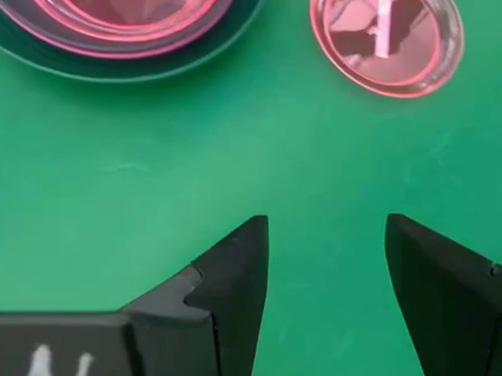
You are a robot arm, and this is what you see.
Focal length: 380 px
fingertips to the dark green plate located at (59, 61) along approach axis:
7.2 in.
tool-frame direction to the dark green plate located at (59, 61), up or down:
Up.
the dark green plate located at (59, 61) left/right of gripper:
Left.
